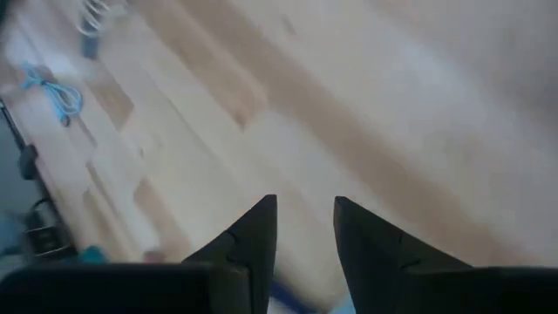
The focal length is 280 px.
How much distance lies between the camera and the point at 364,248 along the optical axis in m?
0.076

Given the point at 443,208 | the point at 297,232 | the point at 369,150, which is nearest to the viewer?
the point at 443,208

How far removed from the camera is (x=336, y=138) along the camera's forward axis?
236 millimetres

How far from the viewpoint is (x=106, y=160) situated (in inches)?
14.88

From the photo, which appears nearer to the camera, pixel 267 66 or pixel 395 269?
pixel 395 269

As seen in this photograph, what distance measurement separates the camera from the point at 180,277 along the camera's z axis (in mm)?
35

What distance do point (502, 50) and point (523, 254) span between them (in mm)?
133

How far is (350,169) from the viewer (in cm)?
23.0

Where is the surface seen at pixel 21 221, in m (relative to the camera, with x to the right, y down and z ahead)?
(-0.364, 0.089, 0.397)

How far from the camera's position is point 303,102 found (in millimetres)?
249

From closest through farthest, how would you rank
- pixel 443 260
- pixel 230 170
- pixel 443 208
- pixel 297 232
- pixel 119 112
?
1. pixel 443 260
2. pixel 443 208
3. pixel 297 232
4. pixel 230 170
5. pixel 119 112

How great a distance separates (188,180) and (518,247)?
28.6cm

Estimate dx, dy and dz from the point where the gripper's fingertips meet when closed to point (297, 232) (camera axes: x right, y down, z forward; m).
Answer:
(0.006, 0.047, 0.142)

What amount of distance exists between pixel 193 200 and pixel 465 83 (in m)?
0.266

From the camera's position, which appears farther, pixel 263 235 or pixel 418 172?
pixel 418 172

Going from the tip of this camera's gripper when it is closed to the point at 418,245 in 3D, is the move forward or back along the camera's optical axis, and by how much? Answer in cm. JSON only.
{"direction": "back", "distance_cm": 4.3}

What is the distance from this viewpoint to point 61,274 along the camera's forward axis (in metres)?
0.035

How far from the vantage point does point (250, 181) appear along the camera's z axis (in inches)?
10.78

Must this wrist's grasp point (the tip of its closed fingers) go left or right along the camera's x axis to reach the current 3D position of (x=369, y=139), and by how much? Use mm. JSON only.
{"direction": "right", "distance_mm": 60}

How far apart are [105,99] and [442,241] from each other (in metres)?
0.418

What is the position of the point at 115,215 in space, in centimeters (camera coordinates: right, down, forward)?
(-21.4, 7.3, 36.9)

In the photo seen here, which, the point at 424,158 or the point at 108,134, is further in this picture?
the point at 108,134

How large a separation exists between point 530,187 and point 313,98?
0.162 metres

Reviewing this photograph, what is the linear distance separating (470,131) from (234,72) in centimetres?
20.9

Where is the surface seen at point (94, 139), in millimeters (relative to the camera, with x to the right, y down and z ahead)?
(-255, -26, 390)

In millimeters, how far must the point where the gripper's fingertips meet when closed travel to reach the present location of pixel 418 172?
135

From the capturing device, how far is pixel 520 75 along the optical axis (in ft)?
0.594
